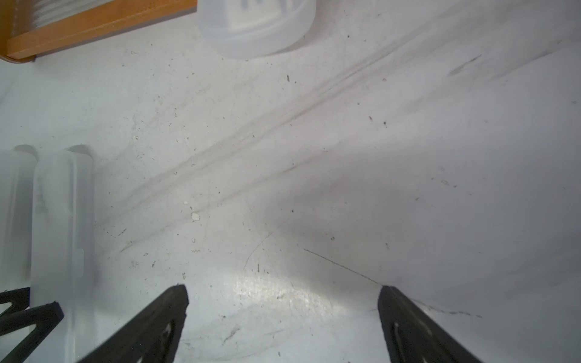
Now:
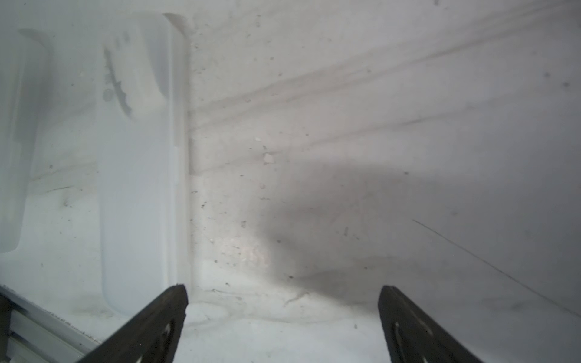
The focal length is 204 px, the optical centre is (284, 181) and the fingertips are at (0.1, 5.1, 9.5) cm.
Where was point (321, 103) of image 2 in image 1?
[225, 166]
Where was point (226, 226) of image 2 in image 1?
[171, 279]
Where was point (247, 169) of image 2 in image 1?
[181, 228]
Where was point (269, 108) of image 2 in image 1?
[190, 176]
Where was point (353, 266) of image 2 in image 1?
[269, 297]
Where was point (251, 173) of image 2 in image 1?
[184, 231]
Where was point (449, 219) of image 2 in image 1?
[329, 243]
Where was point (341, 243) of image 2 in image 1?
[256, 279]
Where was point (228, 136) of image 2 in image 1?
[165, 204]
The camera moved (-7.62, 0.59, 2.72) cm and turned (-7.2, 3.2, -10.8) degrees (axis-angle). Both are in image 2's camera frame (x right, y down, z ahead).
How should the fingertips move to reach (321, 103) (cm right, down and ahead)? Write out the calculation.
Same point in image 1: (225, 166)
Lens distortion: small
With the camera's turn undone = (225, 166) rotated by (7.2, -3.2, 10.8) degrees = (218, 127)
Disparity in x = 218 − 321 = -103 px
Pixels from centre = 218 − 284 = -66 px
Depth = (focal length × move right − pixels from centre × move ahead) / disparity = (204 × (-7.62) − (-66) × 2.72) / (-103) = (-1554.48 − (-179.52)) / (-103) = -1374.96 / (-103) = 13.3 cm
Right of the camera ≈ 2.4 cm
Down from the camera ≈ -4.8 cm
Offset = (right, down, depth) − fingertips = (2.4, -4.8, 13.3) − (0.1, 5.1, 9.5) = (2.3, -9.9, 3.8) cm
Between the fingers? no
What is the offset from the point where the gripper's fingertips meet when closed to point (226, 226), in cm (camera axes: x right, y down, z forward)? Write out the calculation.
Same point in image 1: (171, 279)
Lens distortion: small
With the camera's turn undone = (171, 279) rotated by (7.2, -3.2, 10.8) degrees = (147, 229)
Disparity in x = 147 − 226 = -79 px
Pixels from centre = 147 − 284 = -137 px
Depth = (focal length × move right − pixels from centre × move ahead) / disparity = (204 × (-7.62) − (-137) × 2.72) / (-79) = (-1554.48 − (-372.64)) / (-79) = -1181.84 / (-79) = 15.0 cm
Right of the camera ≈ -4.3 cm
Down from the camera ≈ 3.0 cm
Offset = (right, down, depth) − fingertips = (-4.3, 3.0, 15.0) − (0.1, 5.1, 9.5) = (-4.4, -2.1, 5.5) cm
Between the fingers? no
